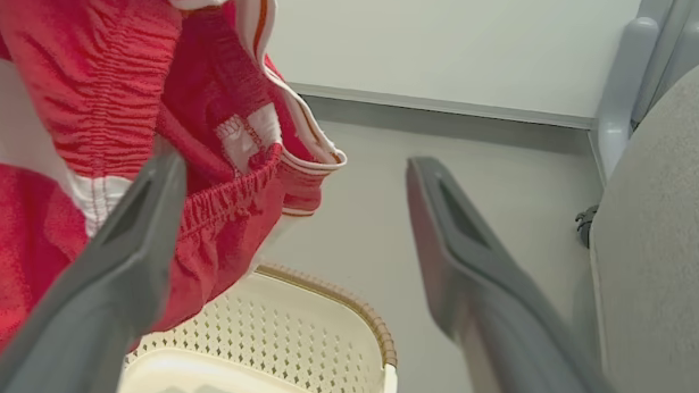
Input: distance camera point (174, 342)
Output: 57.9cm.
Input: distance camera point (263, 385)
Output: 57.4cm.
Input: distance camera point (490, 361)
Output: 7.7cm.
